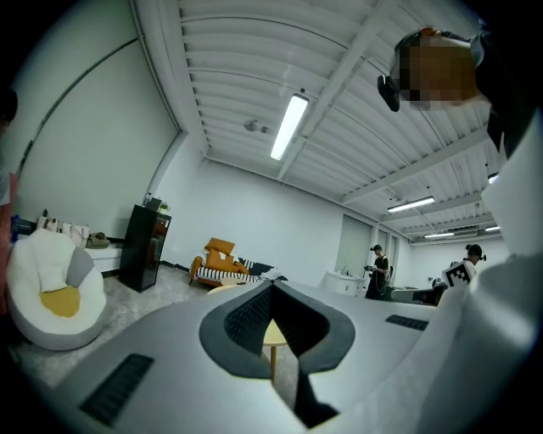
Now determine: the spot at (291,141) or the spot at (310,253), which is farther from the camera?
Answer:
spot at (310,253)
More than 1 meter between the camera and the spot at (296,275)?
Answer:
yes
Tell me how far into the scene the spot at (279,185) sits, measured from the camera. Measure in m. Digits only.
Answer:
3.21
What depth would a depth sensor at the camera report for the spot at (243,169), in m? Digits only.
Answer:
2.93
